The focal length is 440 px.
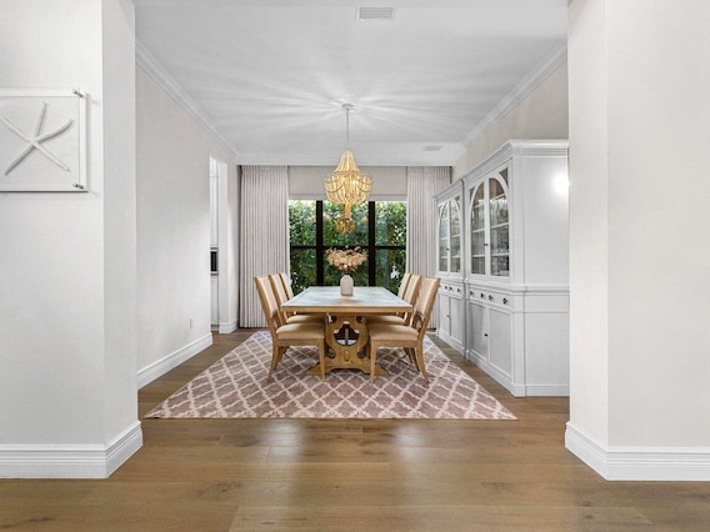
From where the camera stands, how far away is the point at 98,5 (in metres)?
2.05

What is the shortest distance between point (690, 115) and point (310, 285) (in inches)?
232

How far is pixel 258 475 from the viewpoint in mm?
2063

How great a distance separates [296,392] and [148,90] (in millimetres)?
2788

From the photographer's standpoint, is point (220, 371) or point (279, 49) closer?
point (279, 49)

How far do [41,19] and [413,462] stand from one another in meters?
2.74

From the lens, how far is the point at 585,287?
218 cm

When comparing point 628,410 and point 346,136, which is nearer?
point 628,410

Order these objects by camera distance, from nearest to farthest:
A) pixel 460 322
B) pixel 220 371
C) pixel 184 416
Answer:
pixel 184 416
pixel 220 371
pixel 460 322

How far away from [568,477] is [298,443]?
1349mm

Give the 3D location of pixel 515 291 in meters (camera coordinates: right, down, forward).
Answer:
(1.23, 0.20, 3.39)

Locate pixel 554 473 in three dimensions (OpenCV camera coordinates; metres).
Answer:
(0.93, 0.97, 2.07)

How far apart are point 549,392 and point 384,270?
4.23 m

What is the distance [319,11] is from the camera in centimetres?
294

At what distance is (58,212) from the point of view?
206 cm

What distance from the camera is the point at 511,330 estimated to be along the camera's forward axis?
11.3ft

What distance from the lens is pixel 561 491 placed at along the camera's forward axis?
6.28 feet

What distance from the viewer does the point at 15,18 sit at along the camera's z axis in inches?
80.8

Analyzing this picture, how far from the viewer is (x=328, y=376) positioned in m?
3.83

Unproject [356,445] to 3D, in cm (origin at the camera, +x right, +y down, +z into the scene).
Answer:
(1, 97, 241)

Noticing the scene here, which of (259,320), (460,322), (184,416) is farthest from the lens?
(259,320)

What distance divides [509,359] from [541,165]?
153 centimetres

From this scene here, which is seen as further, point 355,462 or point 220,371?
point 220,371
